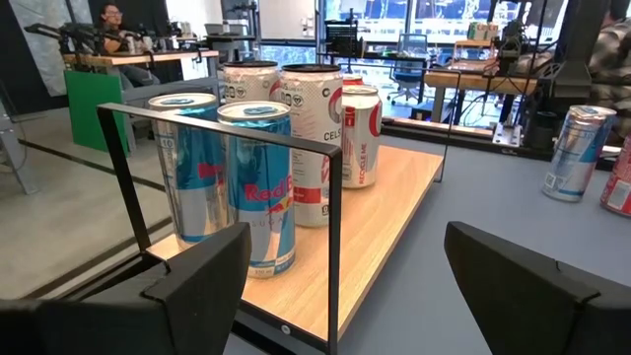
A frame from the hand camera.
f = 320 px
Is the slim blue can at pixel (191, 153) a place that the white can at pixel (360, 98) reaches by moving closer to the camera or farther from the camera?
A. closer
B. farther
A
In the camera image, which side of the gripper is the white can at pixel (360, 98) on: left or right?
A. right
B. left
A
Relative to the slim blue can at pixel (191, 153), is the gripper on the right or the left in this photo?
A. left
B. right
B
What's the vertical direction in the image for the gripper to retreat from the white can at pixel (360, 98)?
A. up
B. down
B
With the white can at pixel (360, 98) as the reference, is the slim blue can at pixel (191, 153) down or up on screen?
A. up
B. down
B
